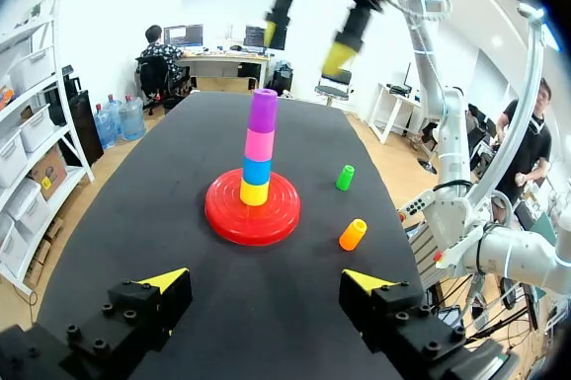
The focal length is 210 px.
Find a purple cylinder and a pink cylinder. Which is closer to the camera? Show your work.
Purple cylinder: pixel (262, 118), depth ~ 25.5 cm
Pink cylinder: pixel (258, 150), depth ~ 28.6 cm
Depths: 25.5 < 28.6
Closer to the camera: purple cylinder
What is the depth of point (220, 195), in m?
0.362
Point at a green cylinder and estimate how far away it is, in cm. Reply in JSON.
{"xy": [346, 177], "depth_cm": 42.3}
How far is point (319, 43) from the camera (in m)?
1.968
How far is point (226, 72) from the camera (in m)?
2.209
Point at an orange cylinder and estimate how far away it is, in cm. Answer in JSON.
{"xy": [352, 236], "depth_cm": 31.4}
